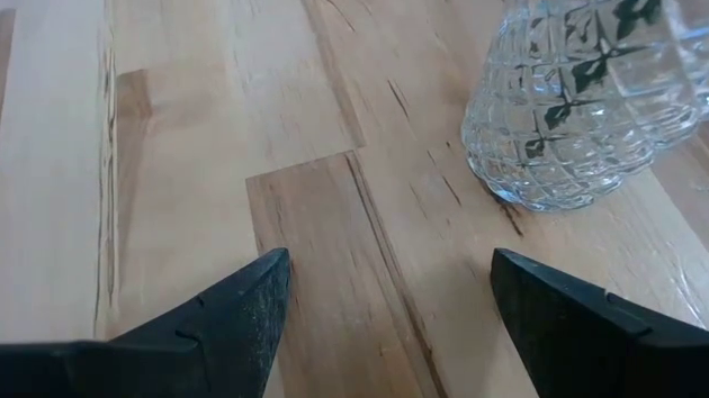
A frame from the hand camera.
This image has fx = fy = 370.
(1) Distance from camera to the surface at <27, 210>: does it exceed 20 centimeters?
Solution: no
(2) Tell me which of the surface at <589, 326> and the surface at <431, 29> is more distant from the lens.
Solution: the surface at <431, 29>
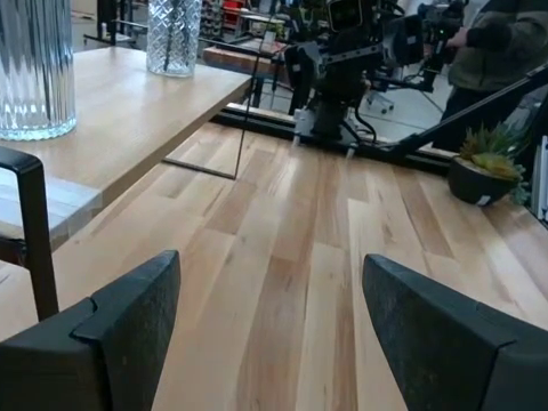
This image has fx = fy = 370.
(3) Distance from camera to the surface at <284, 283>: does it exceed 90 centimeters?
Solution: no
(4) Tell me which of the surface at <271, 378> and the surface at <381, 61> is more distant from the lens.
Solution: the surface at <381, 61>
